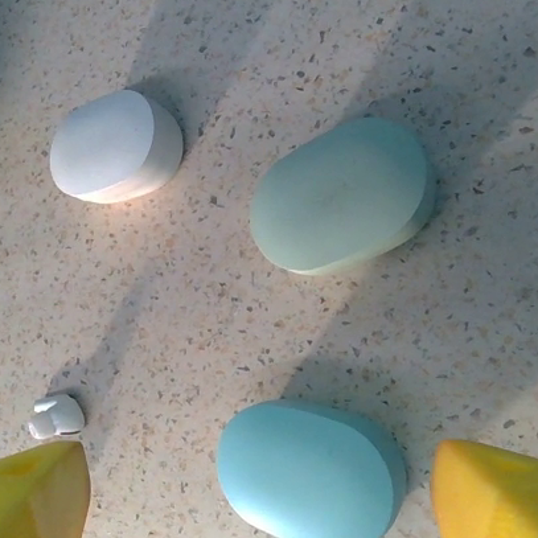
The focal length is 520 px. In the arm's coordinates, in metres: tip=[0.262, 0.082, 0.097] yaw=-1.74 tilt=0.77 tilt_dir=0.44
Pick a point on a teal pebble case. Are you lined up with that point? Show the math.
Teal pebble case: pixel (309, 476)
Where the gripper would land if it went straight down: (377, 420)
Gap right in the image ≈ -0.018 m
Gap up in the image ≈ -0.016 m
Image right, in the arm's axes = (cos(yaw), sin(yaw)) = (cos(-1.74), sin(-1.74)) = (-0.168, -0.986)
Image up, in the arm's axes = (-sin(yaw), cos(yaw)) = (0.986, -0.168)
Move = gap right × image right + gap up × image up = -0.018 × (-0.168, -0.986) + (-0.016) × (0.986, -0.168) = (-0.013, 0.020) m
Goal = tip + move = (0.262, 0.082) + (-0.013, 0.020) = (0.249, 0.102) m
Distance to move = √((-0.013)² + 0.020²) = 0.024 m
Lined up (within 0.02 m)? 0.024 ≥ 0.02, so no
